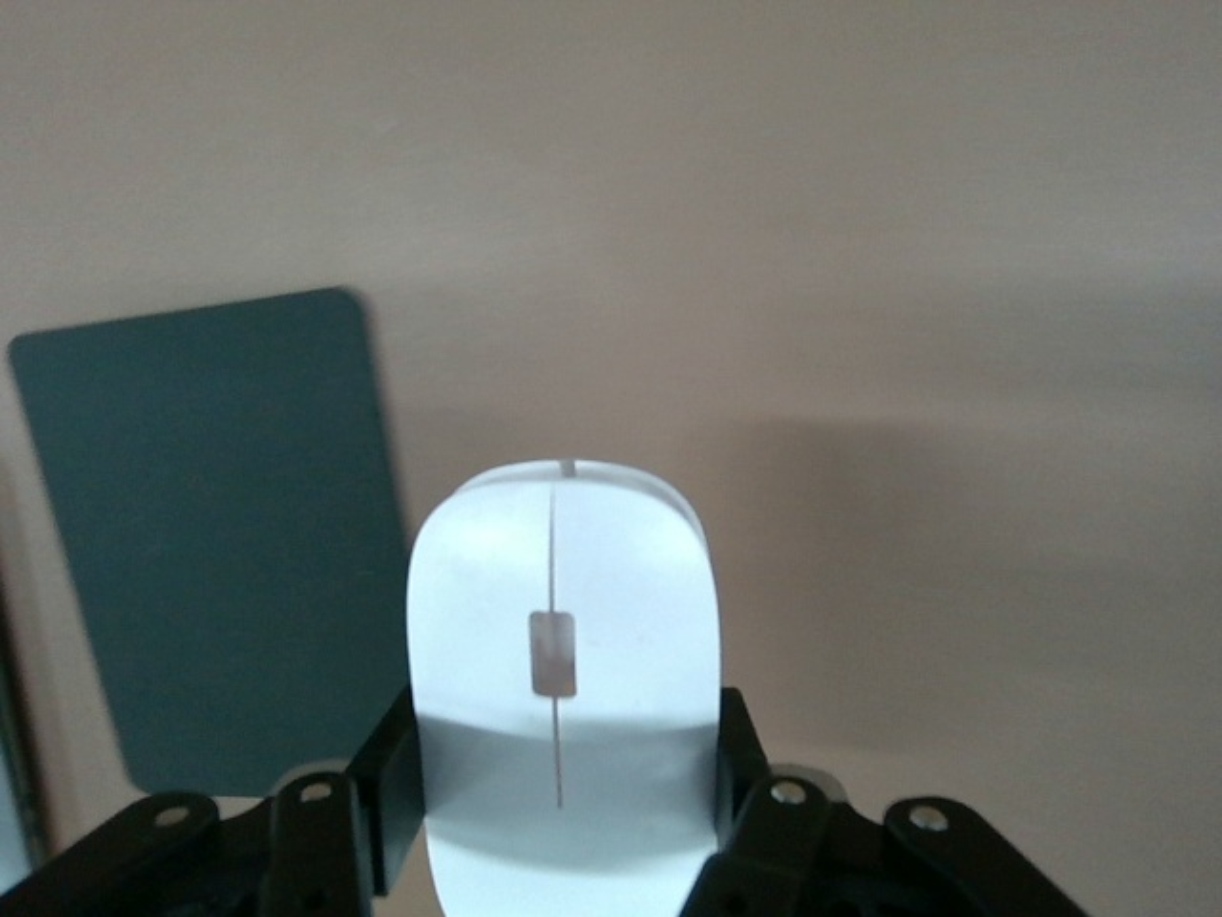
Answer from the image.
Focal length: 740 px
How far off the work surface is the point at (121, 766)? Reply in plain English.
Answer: Its height is 0.0 inches.
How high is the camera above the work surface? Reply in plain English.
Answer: It's 9.6 inches up.
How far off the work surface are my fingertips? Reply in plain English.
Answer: The drop is 4.0 inches.
